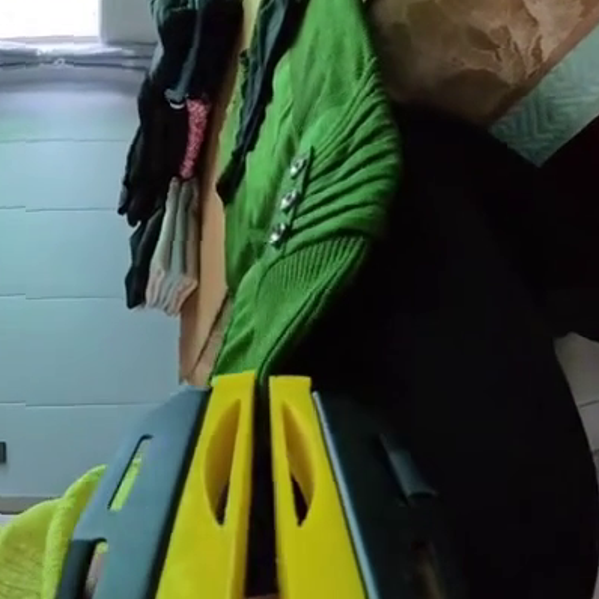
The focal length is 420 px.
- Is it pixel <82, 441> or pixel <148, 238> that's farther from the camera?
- pixel <82, 441>
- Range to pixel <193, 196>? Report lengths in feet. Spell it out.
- five feet
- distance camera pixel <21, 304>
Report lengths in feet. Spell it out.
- six feet
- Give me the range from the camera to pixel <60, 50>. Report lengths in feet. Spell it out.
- eight feet
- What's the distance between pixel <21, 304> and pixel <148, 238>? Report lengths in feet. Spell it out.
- four feet
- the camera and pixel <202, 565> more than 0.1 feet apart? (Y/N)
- Y
